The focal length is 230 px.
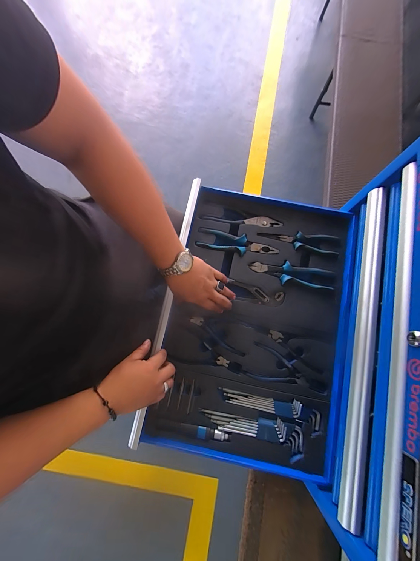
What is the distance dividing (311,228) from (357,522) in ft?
1.804

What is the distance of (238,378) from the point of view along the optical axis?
50.2 cm

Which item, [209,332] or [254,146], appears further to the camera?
[254,146]

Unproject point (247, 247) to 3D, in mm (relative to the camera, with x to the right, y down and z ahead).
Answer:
(92, -82, 557)

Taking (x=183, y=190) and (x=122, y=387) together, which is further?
(x=183, y=190)

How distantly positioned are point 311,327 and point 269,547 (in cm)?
119.1

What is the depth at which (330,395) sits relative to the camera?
0.491m

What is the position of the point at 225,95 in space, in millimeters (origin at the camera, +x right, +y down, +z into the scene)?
(107, -1270, 1559)

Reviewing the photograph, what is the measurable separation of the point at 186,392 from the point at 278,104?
1.826m

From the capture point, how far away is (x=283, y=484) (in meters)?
1.053

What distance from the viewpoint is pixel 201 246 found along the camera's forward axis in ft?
1.836

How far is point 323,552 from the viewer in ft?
3.156

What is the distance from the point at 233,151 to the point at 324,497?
5.424ft

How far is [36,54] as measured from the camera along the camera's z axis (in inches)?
8.15

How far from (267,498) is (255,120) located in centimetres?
214.8

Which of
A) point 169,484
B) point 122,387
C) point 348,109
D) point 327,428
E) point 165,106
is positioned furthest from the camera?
point 165,106

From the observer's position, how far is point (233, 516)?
1.018 m

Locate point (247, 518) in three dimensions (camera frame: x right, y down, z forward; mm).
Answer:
(177, 1109, 1059)

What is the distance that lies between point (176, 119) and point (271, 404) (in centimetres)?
173.9

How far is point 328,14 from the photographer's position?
1.594 m

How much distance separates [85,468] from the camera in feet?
3.635

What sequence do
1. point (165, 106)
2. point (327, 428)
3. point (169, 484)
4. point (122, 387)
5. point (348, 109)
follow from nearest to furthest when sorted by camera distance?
point (122, 387)
point (327, 428)
point (169, 484)
point (348, 109)
point (165, 106)

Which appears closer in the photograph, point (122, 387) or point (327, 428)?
point (122, 387)
